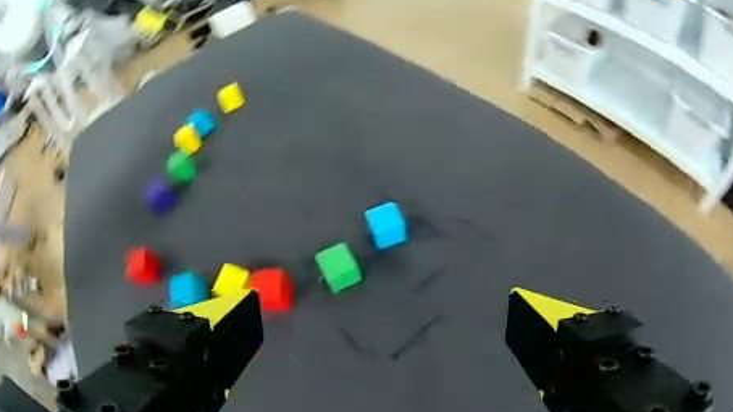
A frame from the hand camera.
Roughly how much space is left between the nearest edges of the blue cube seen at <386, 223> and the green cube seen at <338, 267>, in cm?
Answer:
2.7 cm
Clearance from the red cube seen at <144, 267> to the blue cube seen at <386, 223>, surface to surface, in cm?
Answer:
25.7 cm
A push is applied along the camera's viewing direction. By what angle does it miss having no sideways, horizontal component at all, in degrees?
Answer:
37°
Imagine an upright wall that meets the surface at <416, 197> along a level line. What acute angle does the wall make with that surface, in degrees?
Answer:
90°
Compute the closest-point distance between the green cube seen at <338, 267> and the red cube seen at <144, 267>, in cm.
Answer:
20.7 cm
